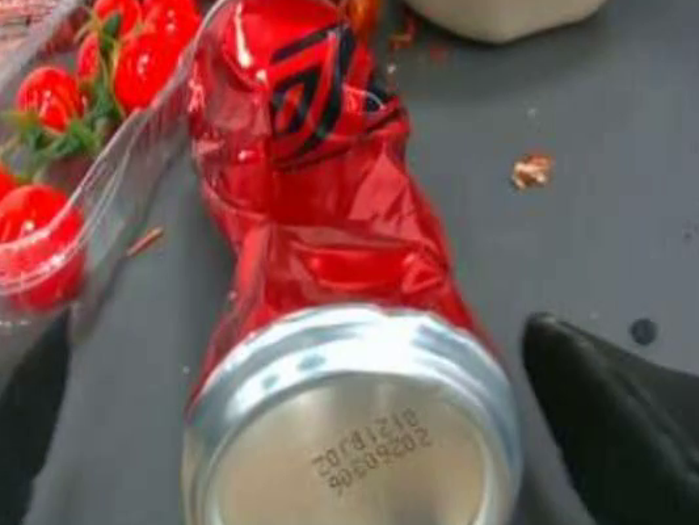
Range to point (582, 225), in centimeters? 18.5 centimeters.
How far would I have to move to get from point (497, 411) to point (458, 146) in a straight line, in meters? ~0.125 meters
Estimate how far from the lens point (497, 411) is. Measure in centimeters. Its depth is about 10.7 centimeters.
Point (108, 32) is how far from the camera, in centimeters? Maybe 25.8 centimeters.
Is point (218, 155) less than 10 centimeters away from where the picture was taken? Nope
